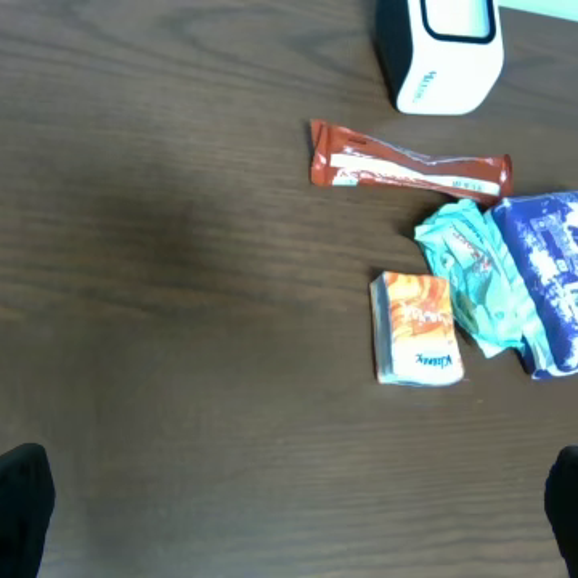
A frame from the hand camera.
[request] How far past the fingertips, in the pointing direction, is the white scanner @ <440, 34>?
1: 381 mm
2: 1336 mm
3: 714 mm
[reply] 1
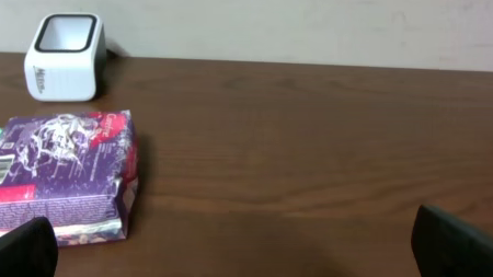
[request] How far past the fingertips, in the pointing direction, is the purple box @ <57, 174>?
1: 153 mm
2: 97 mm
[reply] 1
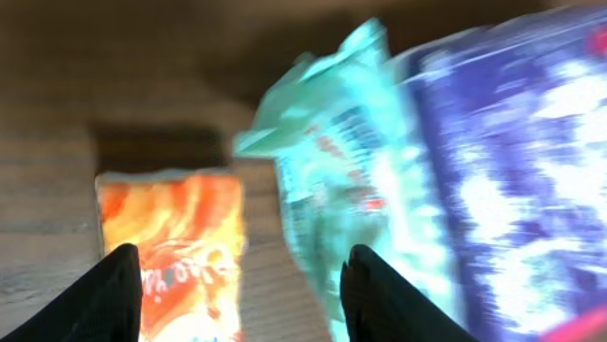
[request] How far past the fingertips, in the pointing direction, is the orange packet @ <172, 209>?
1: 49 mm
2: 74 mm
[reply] 1
